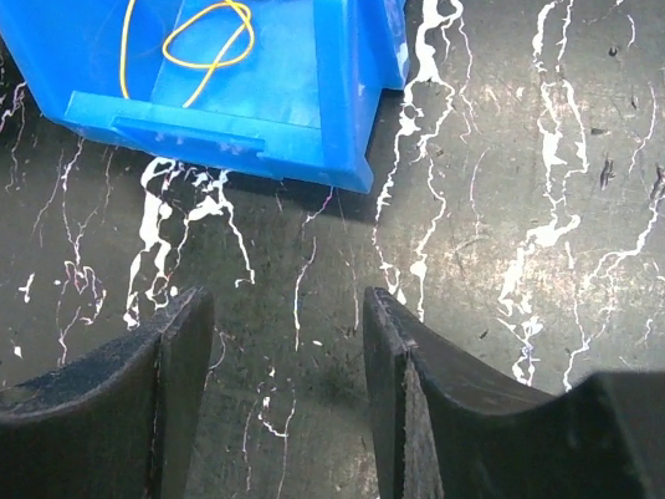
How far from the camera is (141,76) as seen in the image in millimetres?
279

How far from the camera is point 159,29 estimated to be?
286 mm

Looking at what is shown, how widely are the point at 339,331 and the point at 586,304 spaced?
0.346 feet

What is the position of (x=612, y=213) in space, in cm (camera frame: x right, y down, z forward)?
(11.8, -1.5, 23.2)

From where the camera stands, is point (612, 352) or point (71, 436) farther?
point (612, 352)

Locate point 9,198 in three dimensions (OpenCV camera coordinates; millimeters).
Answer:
(-190, -30, 307)

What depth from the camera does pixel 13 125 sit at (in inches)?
12.47

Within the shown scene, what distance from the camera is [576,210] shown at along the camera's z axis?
0.772 feet

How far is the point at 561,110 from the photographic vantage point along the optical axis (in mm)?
244

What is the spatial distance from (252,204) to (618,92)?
6.93 inches

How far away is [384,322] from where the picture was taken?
11.1 cm

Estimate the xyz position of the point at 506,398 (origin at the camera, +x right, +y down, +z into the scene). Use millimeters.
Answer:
(23, 19, 72)

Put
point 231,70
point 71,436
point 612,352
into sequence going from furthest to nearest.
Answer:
1. point 231,70
2. point 612,352
3. point 71,436

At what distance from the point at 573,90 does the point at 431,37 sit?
7.1 centimetres

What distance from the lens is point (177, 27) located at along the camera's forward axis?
296 mm

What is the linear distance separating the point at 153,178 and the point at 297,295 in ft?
0.343

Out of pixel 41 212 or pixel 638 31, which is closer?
pixel 638 31

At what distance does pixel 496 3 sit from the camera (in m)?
0.260

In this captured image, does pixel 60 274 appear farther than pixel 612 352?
Yes

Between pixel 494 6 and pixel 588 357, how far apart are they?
0.168 m

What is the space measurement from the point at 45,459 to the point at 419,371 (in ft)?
0.173

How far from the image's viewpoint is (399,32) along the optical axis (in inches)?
8.89

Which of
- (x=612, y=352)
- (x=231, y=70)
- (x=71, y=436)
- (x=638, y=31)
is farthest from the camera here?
(x=231, y=70)
